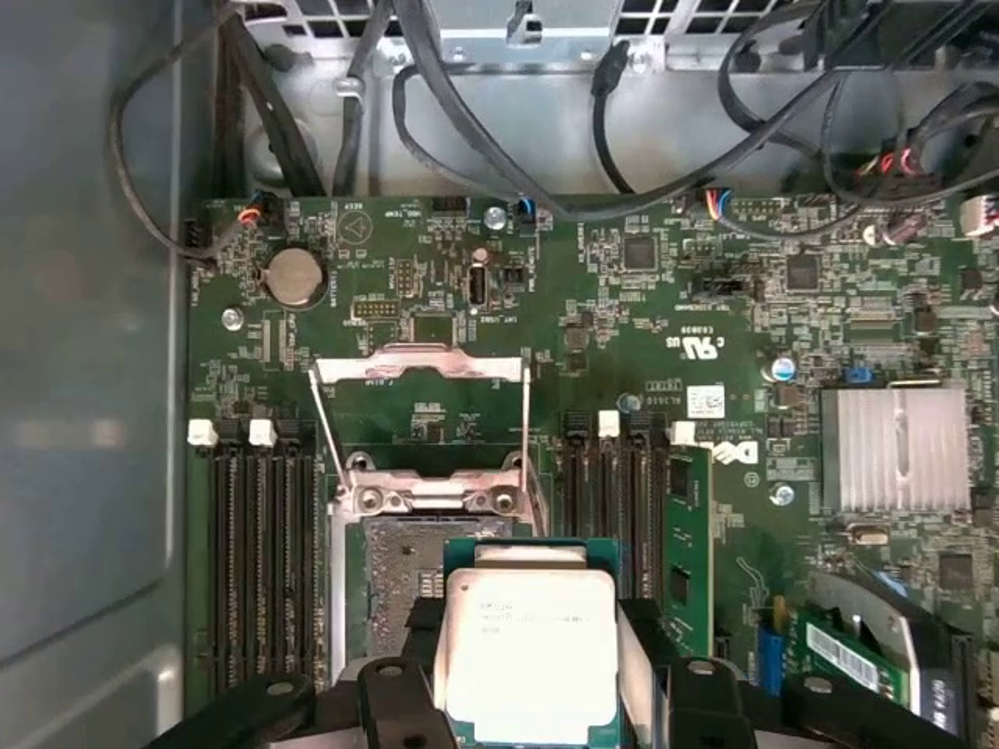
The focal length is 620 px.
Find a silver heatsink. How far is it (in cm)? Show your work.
Location: (892, 451)
Edges: (823, 452), (968, 448)
Size in pixels = √((968 − 823)² + (452 − 448)²) = 145 px
Physical size ≈ 4.6 cm
Distance = focal length × physical size / size in pixels = 620 × 4.6 / 145 = 19.7 cm
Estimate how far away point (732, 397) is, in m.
0.22
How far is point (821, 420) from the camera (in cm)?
21.7
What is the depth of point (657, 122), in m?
0.23
